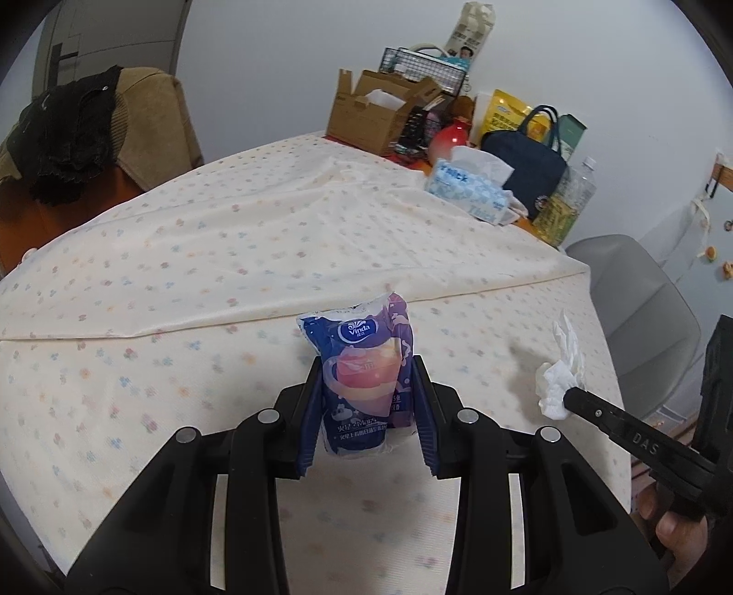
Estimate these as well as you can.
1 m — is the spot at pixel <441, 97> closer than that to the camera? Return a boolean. true
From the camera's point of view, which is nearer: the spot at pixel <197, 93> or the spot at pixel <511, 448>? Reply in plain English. The spot at pixel <511, 448> is the nearer one.
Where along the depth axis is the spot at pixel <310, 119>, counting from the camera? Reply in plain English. Looks like 0.948 m.
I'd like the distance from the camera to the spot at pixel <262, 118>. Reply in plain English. It's roughly 0.991 m from the lens.
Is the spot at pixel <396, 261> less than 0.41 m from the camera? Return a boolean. true
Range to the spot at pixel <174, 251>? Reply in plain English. 0.203 m from the camera.
